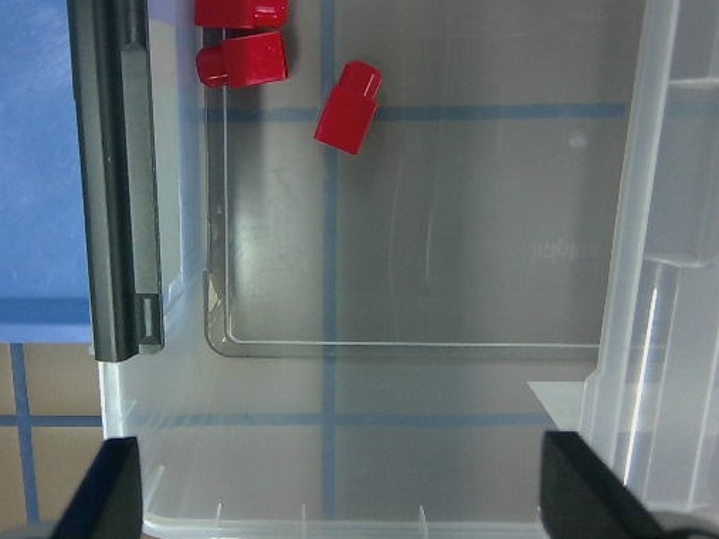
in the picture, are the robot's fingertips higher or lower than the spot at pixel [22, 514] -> Higher
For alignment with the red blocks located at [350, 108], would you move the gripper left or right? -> Right
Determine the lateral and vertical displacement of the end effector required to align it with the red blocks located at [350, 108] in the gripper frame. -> 1.1 in to the right, then 3.7 in up
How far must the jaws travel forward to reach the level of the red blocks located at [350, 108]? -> 10.7 in
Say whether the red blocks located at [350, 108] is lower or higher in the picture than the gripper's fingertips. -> Higher
